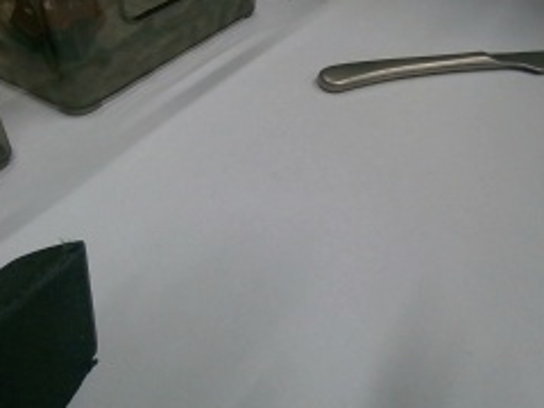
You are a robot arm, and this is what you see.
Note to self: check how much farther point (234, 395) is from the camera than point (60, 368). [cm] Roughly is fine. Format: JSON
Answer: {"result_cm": 6}
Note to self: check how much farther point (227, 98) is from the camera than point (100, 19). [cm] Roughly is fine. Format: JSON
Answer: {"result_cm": 3}
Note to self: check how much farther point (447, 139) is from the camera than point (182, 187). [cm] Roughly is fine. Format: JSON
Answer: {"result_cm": 4}
